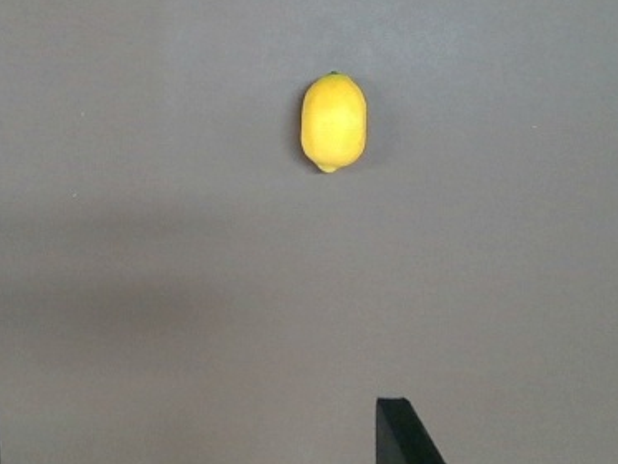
> What's the z-distance of point 82,100 from the camera? Measure in inches.
23.8 in.
> Find the depth of point 516,287. Measure in inches.
26.6 in.
> In this picture, how far from the camera is point 408,50? Measure in inches.
24.5 in.
> How far off is point 262,191 from whoever took this picture? Measure in inches.
25.1 in.
